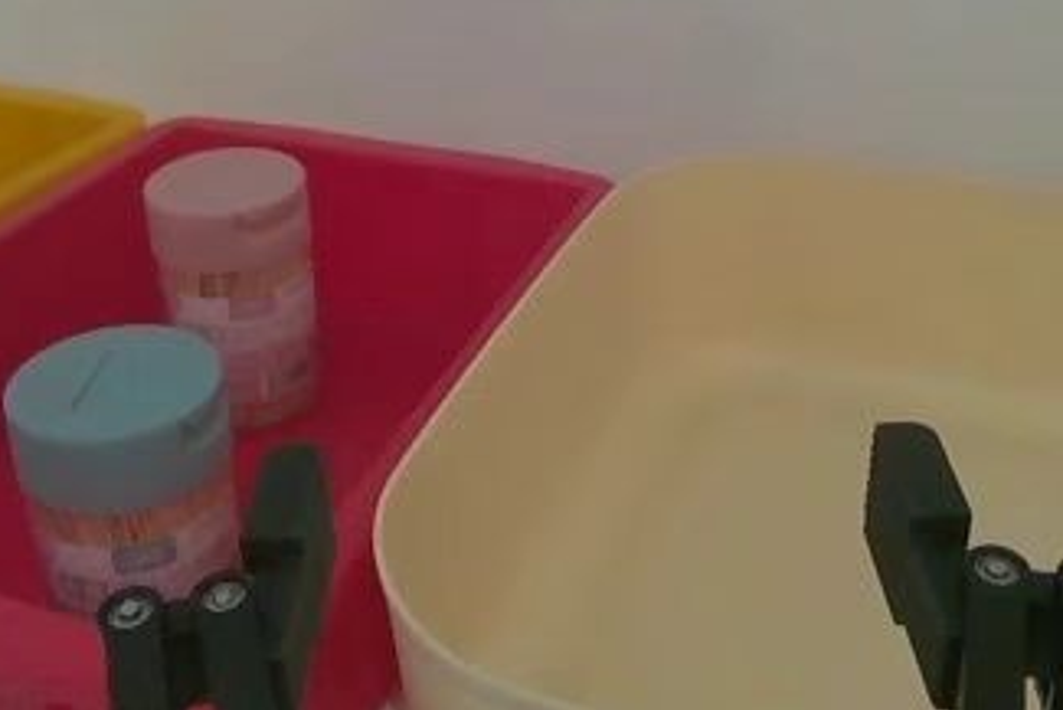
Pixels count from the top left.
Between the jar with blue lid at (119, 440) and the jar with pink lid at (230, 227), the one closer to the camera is the jar with blue lid.
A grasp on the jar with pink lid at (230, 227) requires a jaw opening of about 4.3 centimetres.
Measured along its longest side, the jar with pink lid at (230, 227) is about 8.7 centimetres.
